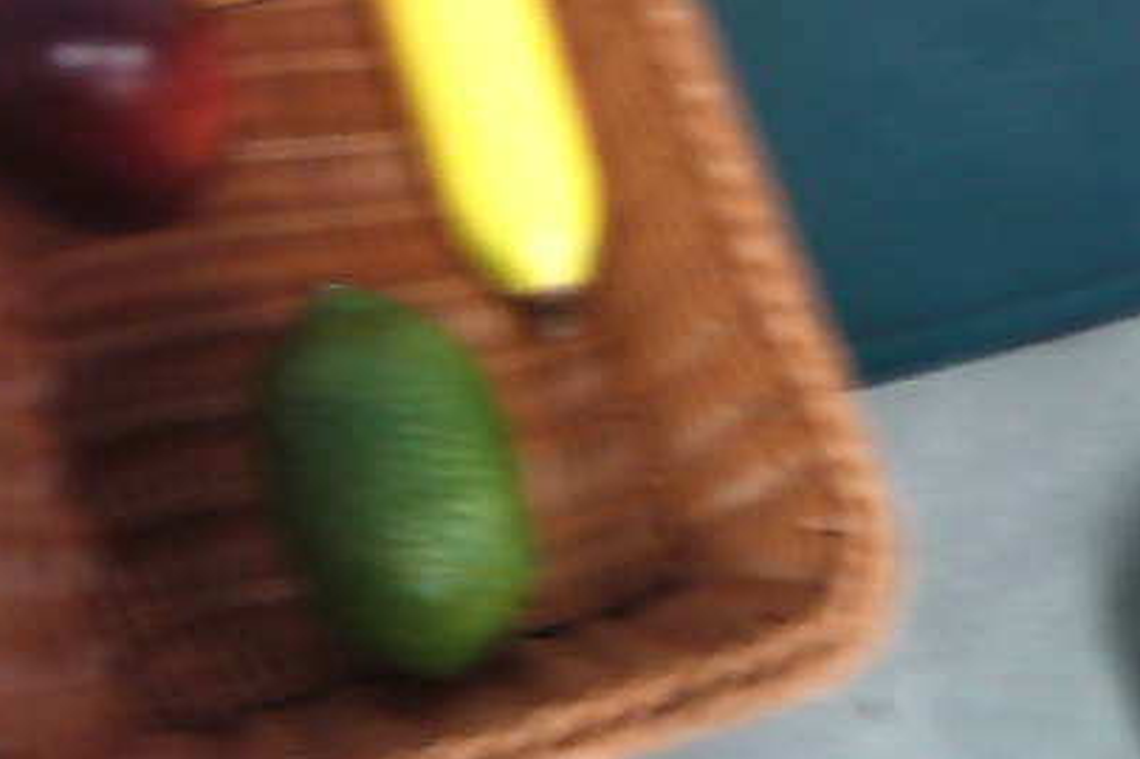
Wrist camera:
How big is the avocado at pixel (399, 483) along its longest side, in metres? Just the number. 0.084
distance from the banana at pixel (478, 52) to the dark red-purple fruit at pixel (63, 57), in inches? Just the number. 3.5
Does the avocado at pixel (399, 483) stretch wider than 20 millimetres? yep
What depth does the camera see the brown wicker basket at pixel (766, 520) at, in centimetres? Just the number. 30.3
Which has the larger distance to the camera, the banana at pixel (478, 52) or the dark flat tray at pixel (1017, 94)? dark flat tray
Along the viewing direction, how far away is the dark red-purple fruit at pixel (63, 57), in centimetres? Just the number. 25.4
